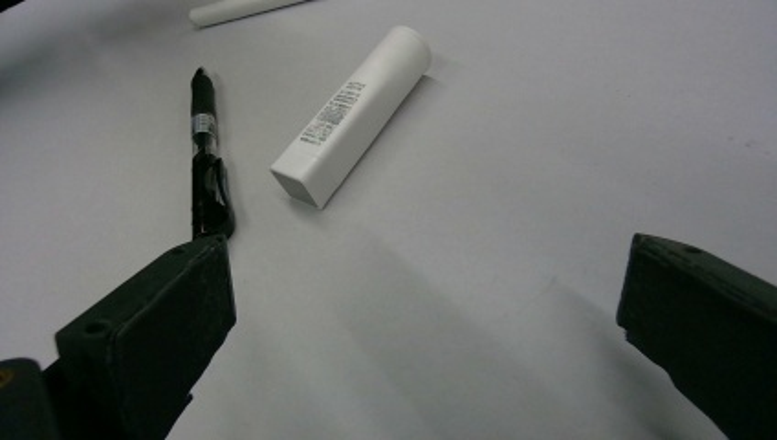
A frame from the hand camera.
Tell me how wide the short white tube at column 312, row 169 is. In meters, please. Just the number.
0.022
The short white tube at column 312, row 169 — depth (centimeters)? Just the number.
14.7
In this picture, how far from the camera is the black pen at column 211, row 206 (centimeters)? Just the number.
16.3
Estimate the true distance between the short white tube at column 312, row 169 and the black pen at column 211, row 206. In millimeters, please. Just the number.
49
